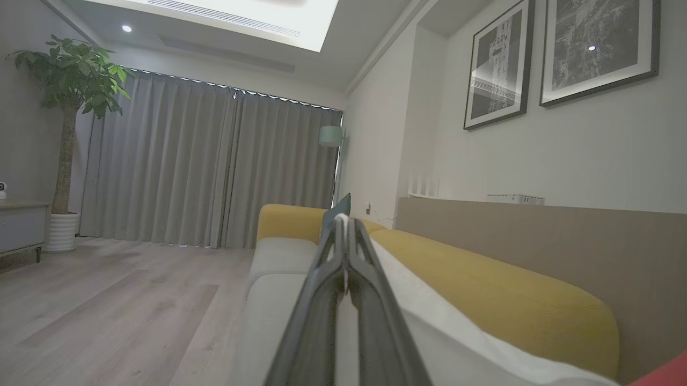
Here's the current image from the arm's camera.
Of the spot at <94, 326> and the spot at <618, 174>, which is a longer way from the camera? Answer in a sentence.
As for the spot at <94, 326> and the spot at <618, 174>, the farther away is the spot at <94, 326>.
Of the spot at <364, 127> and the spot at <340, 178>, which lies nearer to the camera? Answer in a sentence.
Out of the spot at <364, 127> and the spot at <340, 178>, closest to the camera is the spot at <364, 127>.
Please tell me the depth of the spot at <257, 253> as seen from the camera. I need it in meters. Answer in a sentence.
Along the camera's viewing axis, the spot at <257, 253> is 2.02 metres out.
